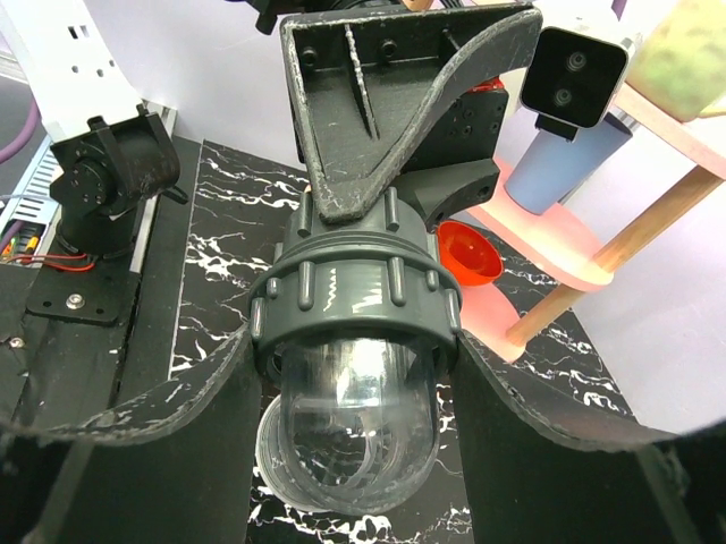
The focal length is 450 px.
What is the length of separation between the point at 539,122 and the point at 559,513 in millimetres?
210

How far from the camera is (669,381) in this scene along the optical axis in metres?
0.68

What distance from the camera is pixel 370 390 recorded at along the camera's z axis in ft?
0.37

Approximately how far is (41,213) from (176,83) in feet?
0.99

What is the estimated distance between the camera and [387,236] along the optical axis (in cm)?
12.4

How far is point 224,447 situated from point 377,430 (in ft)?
0.12

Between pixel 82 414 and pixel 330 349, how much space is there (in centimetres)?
32.5

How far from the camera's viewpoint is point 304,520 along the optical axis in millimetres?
371

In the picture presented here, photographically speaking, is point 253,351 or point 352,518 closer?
point 253,351

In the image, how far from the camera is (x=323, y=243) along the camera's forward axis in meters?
0.12

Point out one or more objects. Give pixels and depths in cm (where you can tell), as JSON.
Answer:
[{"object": "red bowl", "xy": [467, 253], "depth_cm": 67.2}, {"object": "clear dome", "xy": [352, 419]}, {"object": "ribbed grey collar", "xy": [354, 300], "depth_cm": 11.2}]

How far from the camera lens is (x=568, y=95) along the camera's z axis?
21.4 centimetres

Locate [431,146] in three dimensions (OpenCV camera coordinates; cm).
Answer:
(3.2, -6.4, 21.8)

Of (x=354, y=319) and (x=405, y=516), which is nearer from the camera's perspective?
(x=354, y=319)

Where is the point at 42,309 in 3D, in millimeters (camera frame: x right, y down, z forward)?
(-278, 28, 376)

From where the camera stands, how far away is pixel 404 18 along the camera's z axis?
0.16 meters

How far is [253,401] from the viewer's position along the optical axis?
0.13 meters

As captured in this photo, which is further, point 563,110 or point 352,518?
point 352,518
